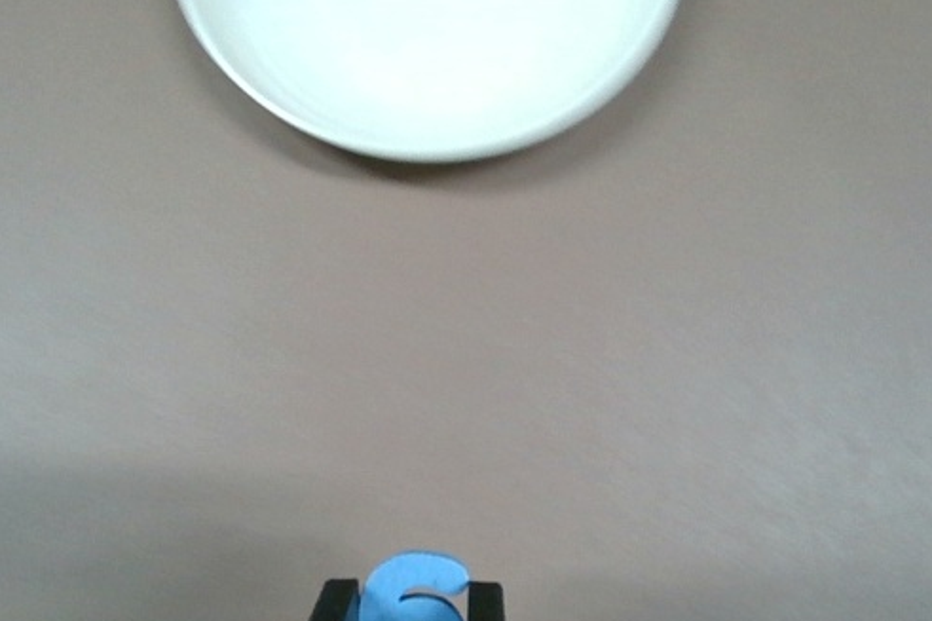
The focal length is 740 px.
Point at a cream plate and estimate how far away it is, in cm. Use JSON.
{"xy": [407, 33], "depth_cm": 28.8}
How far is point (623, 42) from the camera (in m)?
0.280
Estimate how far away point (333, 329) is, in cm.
28.2
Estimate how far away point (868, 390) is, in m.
0.281
